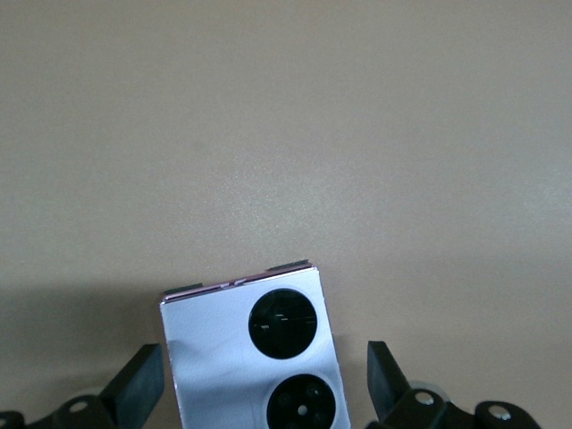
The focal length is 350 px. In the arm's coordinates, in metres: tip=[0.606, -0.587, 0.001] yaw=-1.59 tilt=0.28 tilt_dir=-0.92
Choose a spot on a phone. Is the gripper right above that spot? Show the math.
Phone: at (255, 365)
Going straight down, the gripper lands at: (267, 349)
Error right in the picture ≈ -0.007 m
Error up in the picture ≈ -0.003 m
Picture right, in the arm's axes = (cos(yaw), sin(yaw)) = (cos(-1.59), sin(-1.59)) = (-0.019, -1.000)
Picture up, in the arm's axes = (-sin(yaw), cos(yaw)) = (1.000, -0.019)
Move = error right × picture right + error up × picture up = -0.007 × (-0.019, -1.000) + (-0.003) × (1.000, -0.019) = (-0.003, 0.007) m
New position = tip + move = (0.606, -0.587) + (-0.003, 0.007) = (0.603, -0.580) m
Distance to move = √((-0.003)² + 0.007²) = 0.008 m
Lined up (within 0.02 m)? 0.008 < 0.02, so yes
